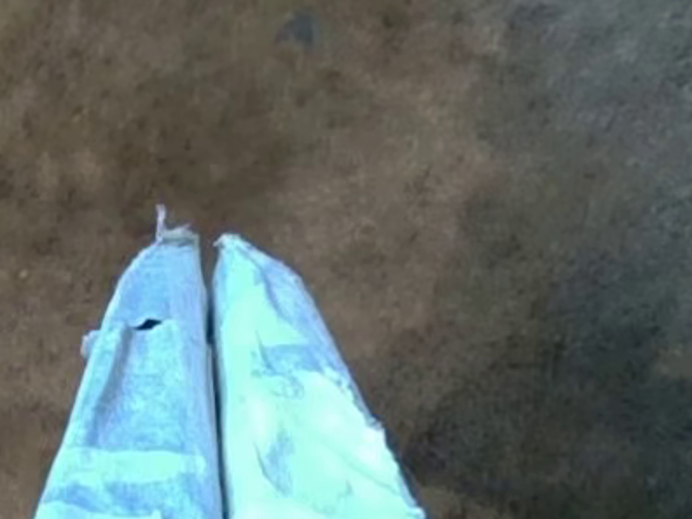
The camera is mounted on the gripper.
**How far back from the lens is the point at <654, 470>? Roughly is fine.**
About 599 mm

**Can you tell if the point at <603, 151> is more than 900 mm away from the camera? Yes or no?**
No

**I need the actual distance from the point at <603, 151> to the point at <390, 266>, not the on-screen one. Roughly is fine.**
About 108 mm

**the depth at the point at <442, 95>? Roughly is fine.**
About 539 mm

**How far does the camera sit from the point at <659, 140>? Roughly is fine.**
About 561 mm

